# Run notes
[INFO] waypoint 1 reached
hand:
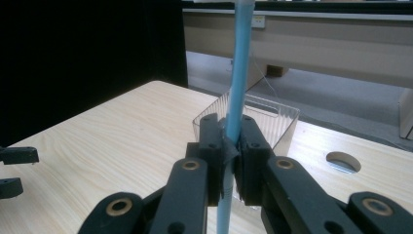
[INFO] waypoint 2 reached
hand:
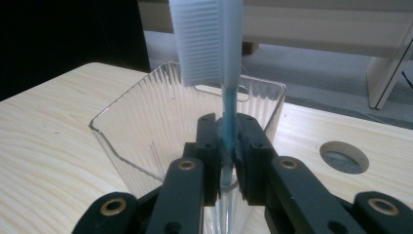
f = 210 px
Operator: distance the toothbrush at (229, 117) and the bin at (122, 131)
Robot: The distance is about 110 mm.
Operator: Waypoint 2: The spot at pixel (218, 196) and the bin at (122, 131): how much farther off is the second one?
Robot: by 82 mm
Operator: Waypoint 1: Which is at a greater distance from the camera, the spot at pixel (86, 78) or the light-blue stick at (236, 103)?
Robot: My answer is the spot at pixel (86, 78).
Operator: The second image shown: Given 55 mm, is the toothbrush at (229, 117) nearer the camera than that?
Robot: no
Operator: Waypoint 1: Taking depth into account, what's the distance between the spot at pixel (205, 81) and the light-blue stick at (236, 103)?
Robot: That's roughly 2088 mm.
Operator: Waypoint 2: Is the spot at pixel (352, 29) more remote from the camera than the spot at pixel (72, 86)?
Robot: yes
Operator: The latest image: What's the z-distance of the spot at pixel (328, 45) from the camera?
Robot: 1128 mm or so.
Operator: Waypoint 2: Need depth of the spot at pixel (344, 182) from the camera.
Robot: 208 mm or so.
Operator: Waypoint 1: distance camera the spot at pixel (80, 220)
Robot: The depth is 281 mm.
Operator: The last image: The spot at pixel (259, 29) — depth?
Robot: It's 1255 mm away.
